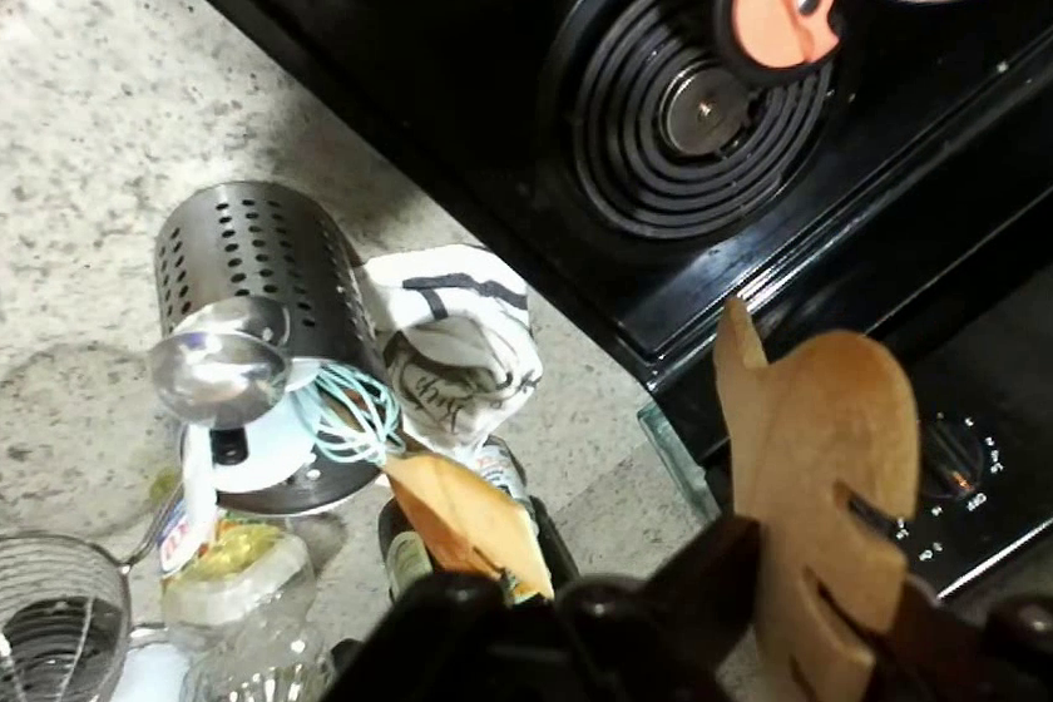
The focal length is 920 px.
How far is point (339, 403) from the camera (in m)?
0.457
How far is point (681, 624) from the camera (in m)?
0.128
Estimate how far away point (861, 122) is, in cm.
66.9
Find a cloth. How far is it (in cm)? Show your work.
Location: (458, 339)
Endpoints: (431, 248), (487, 435)
Apparent span = √((487 - 431)² + (435 - 248)²) = 195 px
Real span ≈ 14.2 cm
Distance from the camera = focal length · real span / apparent span = 920 · 14.2 / 195 = 67.0 cm
